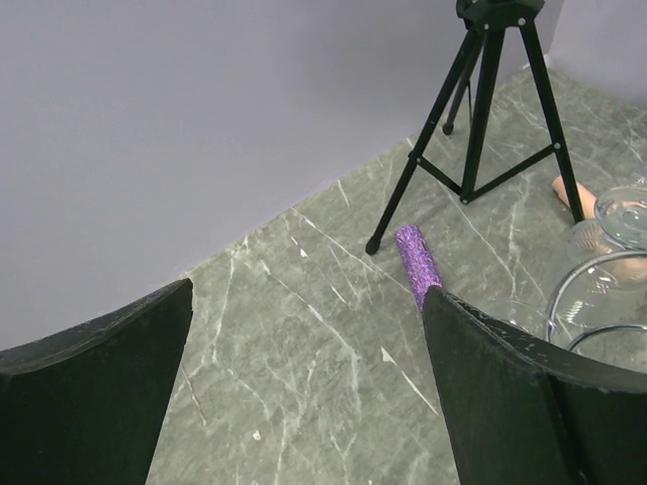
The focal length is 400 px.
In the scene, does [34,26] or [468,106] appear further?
[468,106]

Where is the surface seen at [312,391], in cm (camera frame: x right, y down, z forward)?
(-1.1, 17.5, 47.1)

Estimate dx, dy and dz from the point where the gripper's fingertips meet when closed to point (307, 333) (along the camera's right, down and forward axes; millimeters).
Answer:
(-13, 98, 366)

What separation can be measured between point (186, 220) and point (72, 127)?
0.187m

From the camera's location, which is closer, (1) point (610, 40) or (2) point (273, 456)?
(2) point (273, 456)

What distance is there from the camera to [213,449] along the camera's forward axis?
0.451m

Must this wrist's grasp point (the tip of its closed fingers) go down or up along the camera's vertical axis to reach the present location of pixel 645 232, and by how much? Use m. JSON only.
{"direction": "up", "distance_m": 0.026}

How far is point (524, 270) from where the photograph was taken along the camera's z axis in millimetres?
518

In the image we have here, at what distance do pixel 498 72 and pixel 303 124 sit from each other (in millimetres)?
429

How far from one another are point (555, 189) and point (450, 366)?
56.1 centimetres

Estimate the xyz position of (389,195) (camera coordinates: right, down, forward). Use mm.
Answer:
(107, -79, 629)

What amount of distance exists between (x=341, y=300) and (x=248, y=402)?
0.173 m

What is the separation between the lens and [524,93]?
72.0 cm

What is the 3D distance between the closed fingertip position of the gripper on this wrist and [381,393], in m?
0.352

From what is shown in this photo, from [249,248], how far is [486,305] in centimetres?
34.8

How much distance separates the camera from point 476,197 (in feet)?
1.855

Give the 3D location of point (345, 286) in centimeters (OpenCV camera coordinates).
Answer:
(3.2, 5.7, 54.7)

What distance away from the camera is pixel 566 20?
71.5cm

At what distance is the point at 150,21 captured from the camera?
15.05 inches

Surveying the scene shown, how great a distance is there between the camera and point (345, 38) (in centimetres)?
51.0

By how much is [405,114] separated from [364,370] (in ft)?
1.384

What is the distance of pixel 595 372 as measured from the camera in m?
0.070

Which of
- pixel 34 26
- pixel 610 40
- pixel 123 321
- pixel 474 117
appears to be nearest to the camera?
pixel 123 321

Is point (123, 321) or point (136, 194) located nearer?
point (123, 321)

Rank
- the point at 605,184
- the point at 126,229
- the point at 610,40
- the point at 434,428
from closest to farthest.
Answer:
the point at 434,428 → the point at 126,229 → the point at 605,184 → the point at 610,40

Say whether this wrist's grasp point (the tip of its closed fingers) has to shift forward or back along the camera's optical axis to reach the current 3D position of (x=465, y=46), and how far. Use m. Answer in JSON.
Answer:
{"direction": "forward", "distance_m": 0.233}

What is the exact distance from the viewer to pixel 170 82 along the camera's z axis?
1.404 ft
